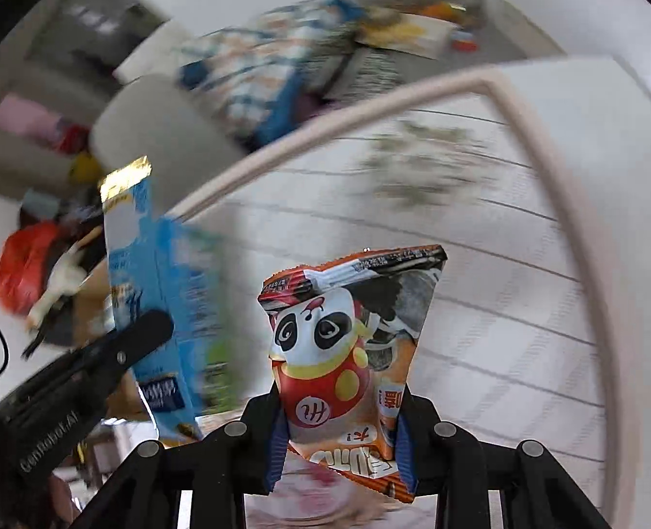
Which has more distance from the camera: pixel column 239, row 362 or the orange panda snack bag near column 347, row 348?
Looking at the orange panda snack bag near column 347, row 348 and pixel column 239, row 362, the one further back is pixel column 239, row 362.
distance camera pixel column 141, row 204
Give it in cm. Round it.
Pixel column 141, row 204 lies at roughly 16 centimetres from the camera.
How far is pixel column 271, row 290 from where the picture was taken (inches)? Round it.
From the viewpoint of this photo, pixel column 271, row 290 is 4 inches away.
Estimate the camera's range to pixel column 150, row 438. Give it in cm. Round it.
The camera sees pixel column 150, row 438 at a depth of 40 centimetres.
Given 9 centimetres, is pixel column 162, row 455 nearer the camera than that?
yes
